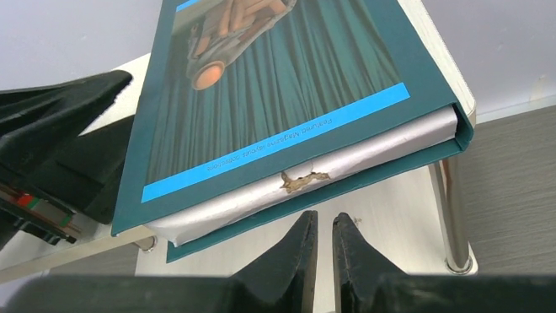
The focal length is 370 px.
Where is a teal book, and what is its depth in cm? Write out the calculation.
Pixel: (291, 69)
Edge pixels: (131, 135), (414, 29)
Size in the image = sqrt((414 - 131)^2 + (135 - 29)^2) = 302 px
True size ≈ 17.3 cm
Distance from the camera = focal length * true size / size in the image = 370 * 17.3 / 302 = 21.2 cm
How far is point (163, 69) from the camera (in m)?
0.25
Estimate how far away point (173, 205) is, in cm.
17.3
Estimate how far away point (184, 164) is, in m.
0.19
